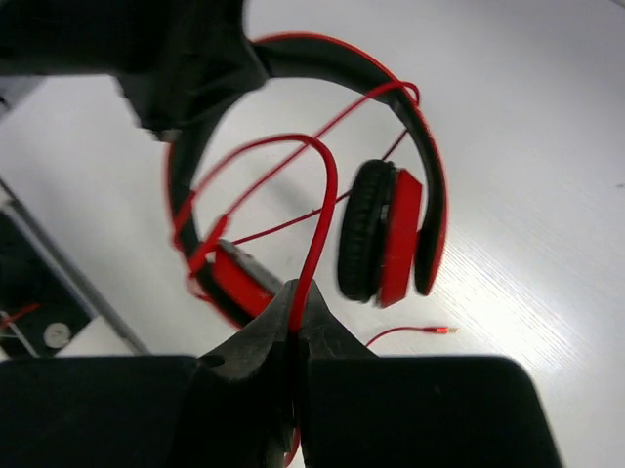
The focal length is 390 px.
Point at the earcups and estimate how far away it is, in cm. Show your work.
Location: (396, 234)
Endpoints: (364, 301), (394, 168)
Size in pixels = √((394 − 364)² + (301 − 168)²) = 136 px
Physical size ≈ 8.1 cm
Distance from the camera = focal length × physical size ÷ size in pixels = 390 × 8.1 ÷ 136 = 23.2 cm
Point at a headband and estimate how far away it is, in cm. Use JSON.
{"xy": [404, 93], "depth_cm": 22.7}
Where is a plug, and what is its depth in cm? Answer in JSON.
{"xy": [439, 331], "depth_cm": 41.0}
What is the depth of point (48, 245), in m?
0.486
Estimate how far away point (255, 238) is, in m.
0.457
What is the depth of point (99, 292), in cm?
46.5
